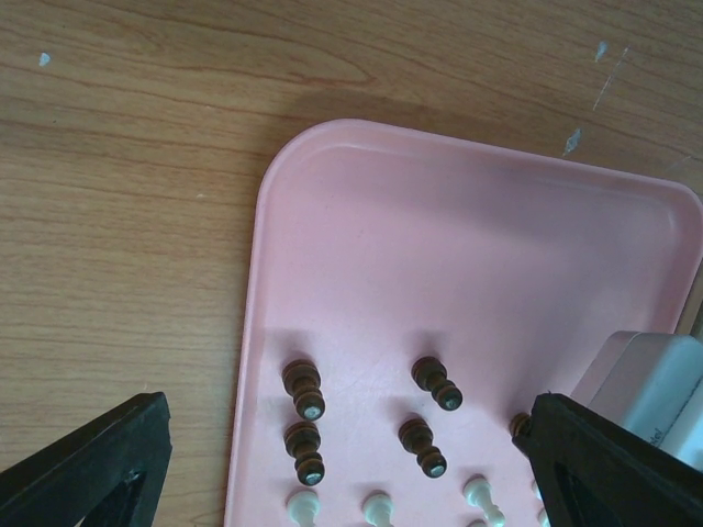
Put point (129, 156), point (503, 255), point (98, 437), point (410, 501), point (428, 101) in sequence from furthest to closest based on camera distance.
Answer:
point (410, 501) → point (503, 255) → point (428, 101) → point (129, 156) → point (98, 437)

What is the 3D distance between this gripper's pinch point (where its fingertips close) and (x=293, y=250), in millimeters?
88

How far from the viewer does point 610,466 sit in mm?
67

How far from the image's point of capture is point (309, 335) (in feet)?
0.600

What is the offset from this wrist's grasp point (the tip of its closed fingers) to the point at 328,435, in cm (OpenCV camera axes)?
(-0.9, 4.5, 10.4)

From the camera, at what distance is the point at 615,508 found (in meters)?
0.067

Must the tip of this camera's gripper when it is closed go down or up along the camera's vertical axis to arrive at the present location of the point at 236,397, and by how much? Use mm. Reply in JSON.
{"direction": "down", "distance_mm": 23}

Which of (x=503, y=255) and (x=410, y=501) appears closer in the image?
(x=503, y=255)

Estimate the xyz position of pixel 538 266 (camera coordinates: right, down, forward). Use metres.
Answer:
(0.091, 0.000, 0.204)

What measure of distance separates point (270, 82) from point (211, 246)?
64mm

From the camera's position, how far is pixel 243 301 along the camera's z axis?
0.571ft

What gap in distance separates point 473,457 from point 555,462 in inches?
6.27

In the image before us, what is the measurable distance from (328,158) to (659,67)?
0.160m

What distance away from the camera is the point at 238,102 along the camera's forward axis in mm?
153

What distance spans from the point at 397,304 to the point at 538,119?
0.101 metres

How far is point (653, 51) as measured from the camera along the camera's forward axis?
19.0 cm

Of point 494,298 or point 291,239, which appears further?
point 494,298

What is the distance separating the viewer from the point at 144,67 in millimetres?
142

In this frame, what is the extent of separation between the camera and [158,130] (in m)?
0.149

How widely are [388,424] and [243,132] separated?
147 mm

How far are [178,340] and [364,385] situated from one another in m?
0.083

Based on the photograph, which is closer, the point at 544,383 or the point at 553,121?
the point at 553,121

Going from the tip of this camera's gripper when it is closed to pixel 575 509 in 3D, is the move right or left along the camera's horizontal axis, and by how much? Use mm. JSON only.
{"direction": "right", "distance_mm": 41}

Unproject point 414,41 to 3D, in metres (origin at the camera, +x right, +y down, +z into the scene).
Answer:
(0.026, -0.086, 0.162)

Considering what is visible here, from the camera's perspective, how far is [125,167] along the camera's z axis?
14.9 cm

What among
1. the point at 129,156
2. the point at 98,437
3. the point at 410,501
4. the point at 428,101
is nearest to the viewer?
the point at 98,437

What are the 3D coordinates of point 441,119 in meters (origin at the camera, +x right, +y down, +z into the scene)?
(0.038, -0.060, 0.174)
